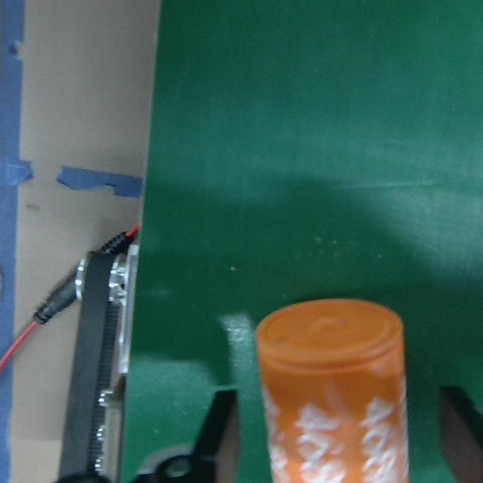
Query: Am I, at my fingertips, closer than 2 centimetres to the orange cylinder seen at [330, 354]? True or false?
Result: False.
